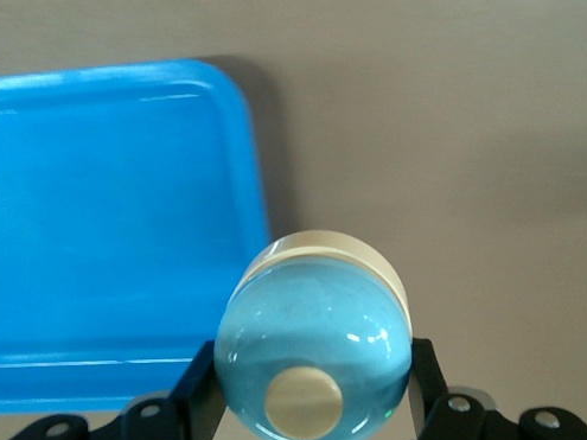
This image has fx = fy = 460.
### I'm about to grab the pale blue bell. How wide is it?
5.8 cm

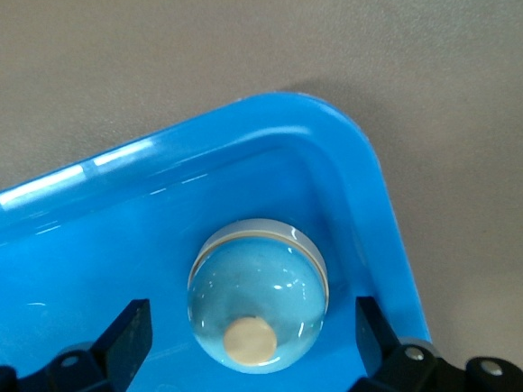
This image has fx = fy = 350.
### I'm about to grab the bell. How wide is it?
5.9 cm

